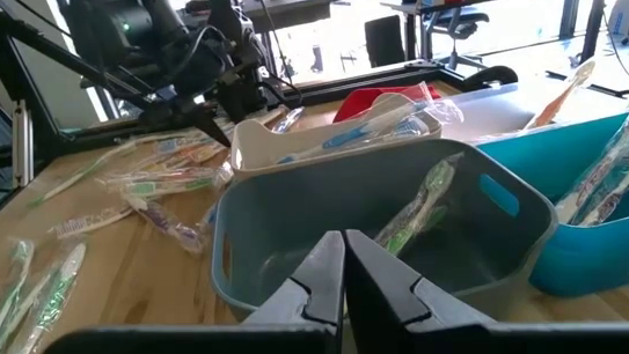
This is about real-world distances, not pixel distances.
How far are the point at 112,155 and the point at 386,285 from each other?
2.075 ft

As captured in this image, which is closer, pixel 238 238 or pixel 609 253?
pixel 609 253

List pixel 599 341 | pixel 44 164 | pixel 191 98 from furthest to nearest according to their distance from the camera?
pixel 44 164 > pixel 191 98 > pixel 599 341

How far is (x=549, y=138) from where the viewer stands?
331mm

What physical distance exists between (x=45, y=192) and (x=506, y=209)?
1.930 ft

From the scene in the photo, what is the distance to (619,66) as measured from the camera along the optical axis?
3041mm

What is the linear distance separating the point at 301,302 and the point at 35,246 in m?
0.463

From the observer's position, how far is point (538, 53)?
11.858 feet

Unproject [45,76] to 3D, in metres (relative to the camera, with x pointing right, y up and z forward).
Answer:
(-2.320, 0.865, 3.195)

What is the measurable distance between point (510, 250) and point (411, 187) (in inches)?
3.88

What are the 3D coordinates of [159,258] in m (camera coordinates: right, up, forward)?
(-0.150, -0.079, 0.359)

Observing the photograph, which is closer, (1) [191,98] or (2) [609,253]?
(2) [609,253]

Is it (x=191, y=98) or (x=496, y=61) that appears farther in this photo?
(x=496, y=61)

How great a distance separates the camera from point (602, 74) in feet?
9.682

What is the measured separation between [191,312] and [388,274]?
25.8 centimetres

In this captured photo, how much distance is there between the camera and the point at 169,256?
35.9cm

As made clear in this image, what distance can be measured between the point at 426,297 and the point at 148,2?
1.571 ft

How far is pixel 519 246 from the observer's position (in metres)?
0.240

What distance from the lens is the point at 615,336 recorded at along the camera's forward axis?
0.034 metres

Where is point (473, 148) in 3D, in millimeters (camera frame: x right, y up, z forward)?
(122, 22, 290)

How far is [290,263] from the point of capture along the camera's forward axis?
1.052 feet

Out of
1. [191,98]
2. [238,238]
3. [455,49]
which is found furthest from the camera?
[455,49]

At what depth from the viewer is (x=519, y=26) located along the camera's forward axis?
365.9 cm
